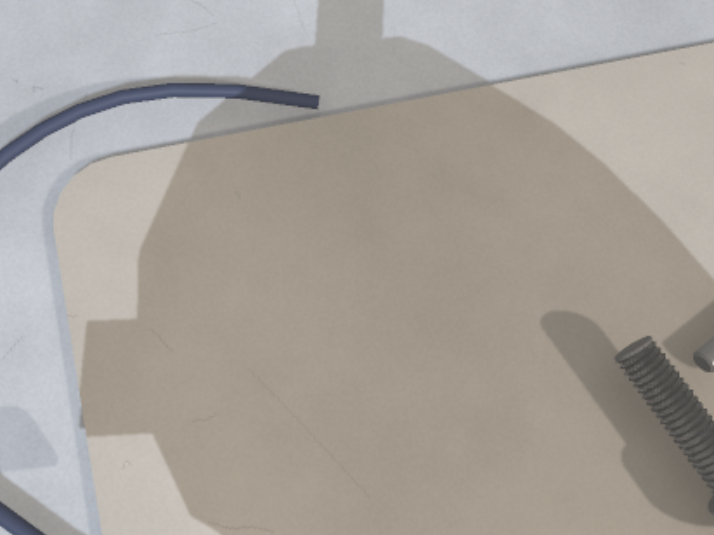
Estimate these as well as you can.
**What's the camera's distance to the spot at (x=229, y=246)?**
Around 17.0 centimetres.

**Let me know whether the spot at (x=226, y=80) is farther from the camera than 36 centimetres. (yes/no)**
No.

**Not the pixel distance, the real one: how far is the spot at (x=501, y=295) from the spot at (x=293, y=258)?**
Around 5.0 centimetres.

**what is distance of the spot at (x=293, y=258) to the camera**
Around 17.2 centimetres.

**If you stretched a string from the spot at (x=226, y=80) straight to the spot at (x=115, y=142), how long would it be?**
Around 3.2 centimetres.

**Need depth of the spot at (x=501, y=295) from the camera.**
Around 17.7 centimetres.

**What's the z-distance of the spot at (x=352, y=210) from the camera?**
Around 17.6 centimetres.

